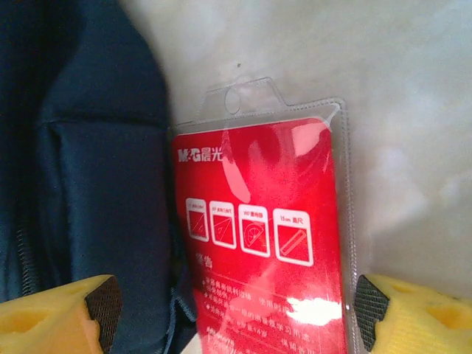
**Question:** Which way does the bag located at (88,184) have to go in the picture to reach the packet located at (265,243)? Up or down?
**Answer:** down

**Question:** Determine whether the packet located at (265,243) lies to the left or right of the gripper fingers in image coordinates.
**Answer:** right

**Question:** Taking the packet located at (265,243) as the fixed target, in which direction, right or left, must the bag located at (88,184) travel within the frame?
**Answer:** right

